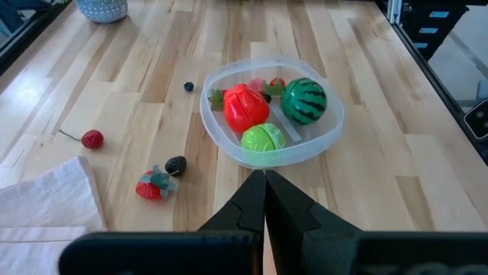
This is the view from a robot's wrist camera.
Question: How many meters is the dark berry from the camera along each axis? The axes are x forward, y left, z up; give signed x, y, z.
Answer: [0.294, 0.084, -0.029]

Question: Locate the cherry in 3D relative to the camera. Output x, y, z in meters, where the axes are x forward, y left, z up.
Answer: [0.313, 0.196, 0.002]

